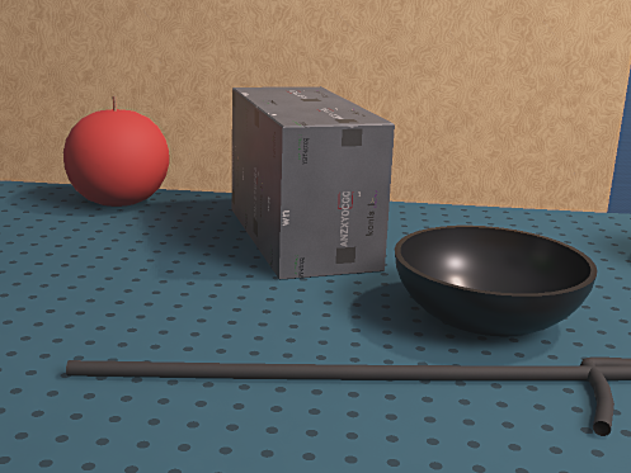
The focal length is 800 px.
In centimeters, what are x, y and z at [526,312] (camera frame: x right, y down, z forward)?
(9.6, 3.5, 36.5)

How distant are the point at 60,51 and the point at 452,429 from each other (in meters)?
0.684

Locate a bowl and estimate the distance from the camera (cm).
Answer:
(494, 270), 44.8 cm

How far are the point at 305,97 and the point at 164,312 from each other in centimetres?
18.5

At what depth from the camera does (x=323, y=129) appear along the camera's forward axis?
1.420 ft

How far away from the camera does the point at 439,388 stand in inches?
13.64

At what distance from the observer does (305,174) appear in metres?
0.438

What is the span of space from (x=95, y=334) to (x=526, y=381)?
20.2 centimetres

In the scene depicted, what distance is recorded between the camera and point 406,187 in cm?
87.4

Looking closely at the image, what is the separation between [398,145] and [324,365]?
54.2cm

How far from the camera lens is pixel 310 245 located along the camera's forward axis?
1.488 ft

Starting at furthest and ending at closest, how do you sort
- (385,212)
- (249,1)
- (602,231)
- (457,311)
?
1. (249,1)
2. (602,231)
3. (385,212)
4. (457,311)

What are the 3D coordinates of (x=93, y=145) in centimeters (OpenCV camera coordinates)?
(-15.0, -6.2, 53.7)

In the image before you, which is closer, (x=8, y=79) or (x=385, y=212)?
(x=385, y=212)

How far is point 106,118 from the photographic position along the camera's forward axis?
0.547m

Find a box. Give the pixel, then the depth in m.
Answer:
(311, 180), 0.441 m

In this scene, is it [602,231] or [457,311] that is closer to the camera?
[457,311]

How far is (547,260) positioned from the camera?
1.429 feet

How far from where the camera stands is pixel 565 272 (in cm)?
42.4
